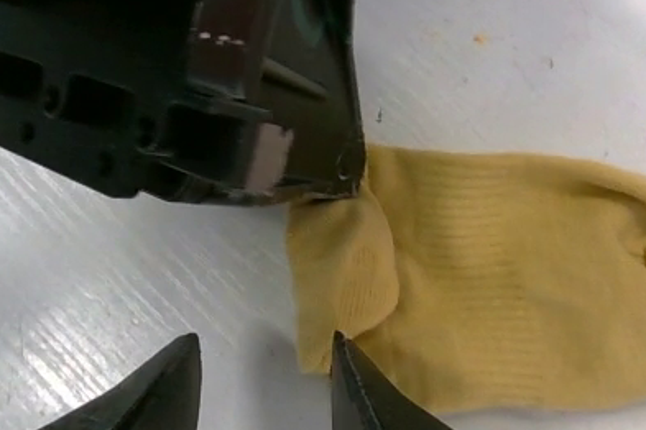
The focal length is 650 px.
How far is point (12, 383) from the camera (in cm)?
18.4
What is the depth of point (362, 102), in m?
0.191
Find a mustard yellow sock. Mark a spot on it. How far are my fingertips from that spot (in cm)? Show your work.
Where the fingertips would meet: at (263, 354), depth ≈ 14.9 cm
Mustard yellow sock: at (497, 278), depth ≈ 18.3 cm
Forward = object depth - fingertip depth = 18.3 - 14.9 = 3.4 cm
Right of the fingertips ≈ 6.5 cm
Down from the fingertips ≈ -1.7 cm
Total distance = √(forward² + right² + down²) = √(3.4² + 6.5² + (-1.7)²) = 7.5 cm
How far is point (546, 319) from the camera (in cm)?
18.1
